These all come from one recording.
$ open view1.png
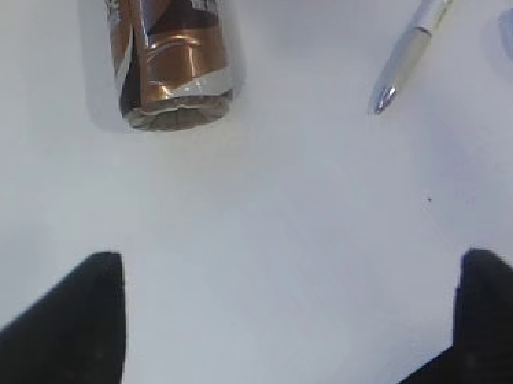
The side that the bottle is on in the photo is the left.
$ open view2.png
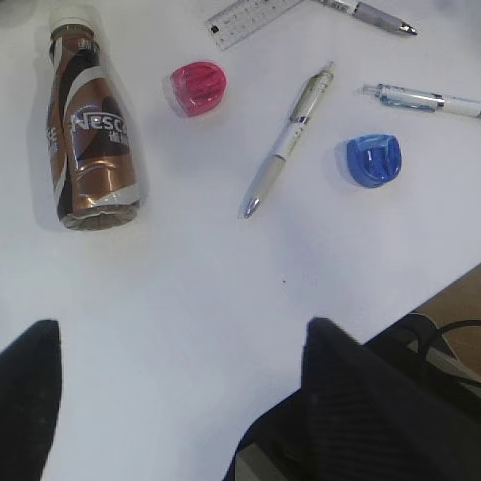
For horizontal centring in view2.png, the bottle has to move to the right.
